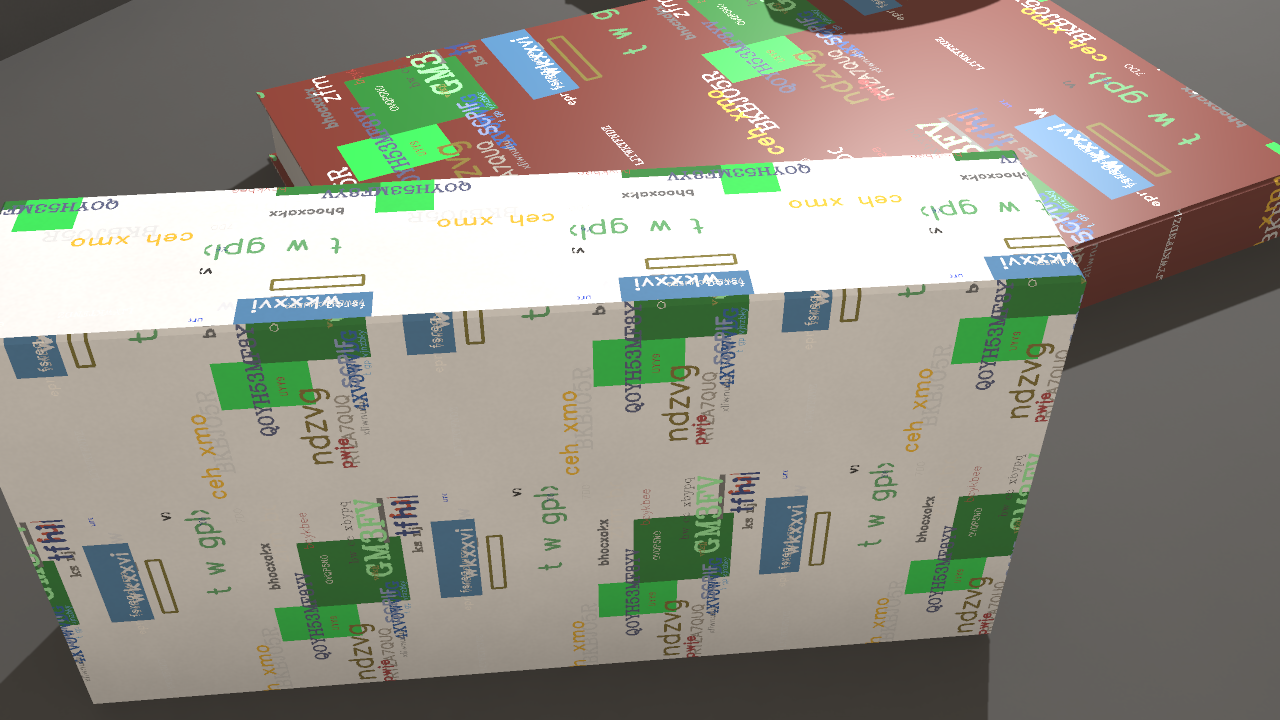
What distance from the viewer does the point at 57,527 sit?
233mm

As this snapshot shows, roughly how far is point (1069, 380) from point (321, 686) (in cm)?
18.9

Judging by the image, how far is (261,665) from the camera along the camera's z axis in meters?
0.26

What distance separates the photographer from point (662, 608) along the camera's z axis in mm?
263

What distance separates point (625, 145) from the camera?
37.5 centimetres

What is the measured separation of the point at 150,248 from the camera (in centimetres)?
22.4

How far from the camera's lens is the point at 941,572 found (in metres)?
0.27

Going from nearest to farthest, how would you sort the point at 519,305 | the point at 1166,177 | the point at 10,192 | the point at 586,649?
the point at 519,305 → the point at 586,649 → the point at 1166,177 → the point at 10,192

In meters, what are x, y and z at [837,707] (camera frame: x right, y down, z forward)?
(0.038, 0.067, 0.267)

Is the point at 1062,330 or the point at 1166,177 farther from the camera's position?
the point at 1166,177

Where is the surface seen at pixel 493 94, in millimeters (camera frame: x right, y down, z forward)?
(-42, -76, 395)

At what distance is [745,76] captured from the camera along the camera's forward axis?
404 millimetres

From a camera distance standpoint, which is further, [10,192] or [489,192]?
[10,192]

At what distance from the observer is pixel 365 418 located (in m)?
0.22

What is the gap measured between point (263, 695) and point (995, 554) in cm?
14.3

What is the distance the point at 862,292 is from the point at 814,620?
8.1 cm

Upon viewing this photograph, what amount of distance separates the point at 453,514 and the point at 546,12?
281 mm
